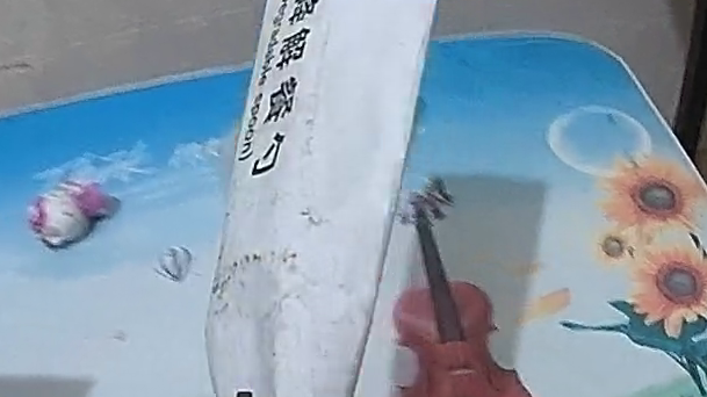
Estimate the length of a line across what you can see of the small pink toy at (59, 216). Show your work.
Actual size ≈ 3.5 cm
Opposite edges: (37, 236), (96, 186)
Apparent size = √((96 − 37)² + (236 − 186)²) = 77 px
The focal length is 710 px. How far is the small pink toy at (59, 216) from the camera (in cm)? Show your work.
Distance from the camera = focal length × actual size / apparent size = 710 × 3.5 / 77 = 32.3 cm
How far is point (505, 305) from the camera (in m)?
0.24
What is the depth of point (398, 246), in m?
0.27
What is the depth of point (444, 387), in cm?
22.3
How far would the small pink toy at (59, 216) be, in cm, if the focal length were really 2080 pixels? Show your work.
Distance from the camera = focal length × actual size / apparent size = 2080 × 3.5 / 77 = 94.5 cm
